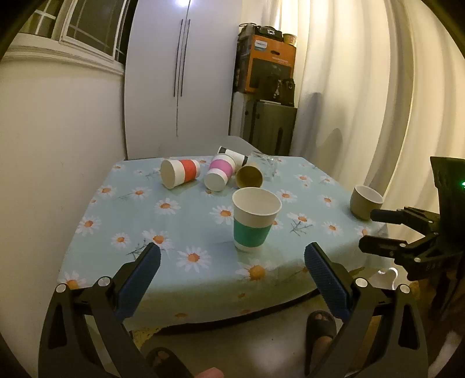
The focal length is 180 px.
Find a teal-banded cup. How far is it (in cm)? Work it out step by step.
Position in the image: (257, 206)
Edge pixels: (256, 187), (258, 247)
Apparent size = √((258 − 256)² + (247 − 187)²) = 60 px
Real size ≈ 10.0 cm
Distance from the camera = focal length × real size ÷ apparent size = 180 × 10.0 ÷ 60 = 30.0 cm
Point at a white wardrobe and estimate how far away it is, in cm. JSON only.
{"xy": [181, 49], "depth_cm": 113.1}
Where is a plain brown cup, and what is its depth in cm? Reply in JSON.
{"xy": [365, 198], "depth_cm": 36.5}
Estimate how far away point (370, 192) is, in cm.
41.4
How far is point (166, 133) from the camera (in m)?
1.52
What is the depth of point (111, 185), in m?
0.42
